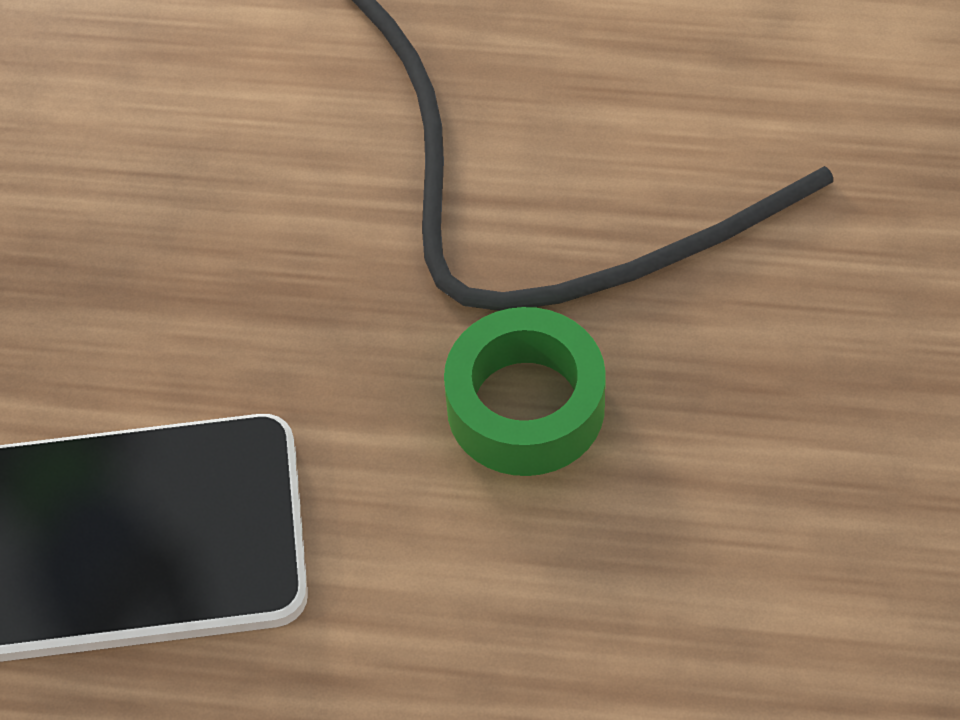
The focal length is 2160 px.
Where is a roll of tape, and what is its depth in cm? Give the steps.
Pixel: (517, 346)
Endpoints: (525, 307), (525, 475)
Size in the image = 475 − 307 = 168 px
Physical size ≈ 5.2 cm
Distance = focal length × physical size / size in the image = 2160 × 5.2 / 168 = 66.9 cm
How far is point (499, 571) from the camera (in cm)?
63.9
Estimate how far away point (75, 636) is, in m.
0.624
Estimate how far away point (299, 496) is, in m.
0.653
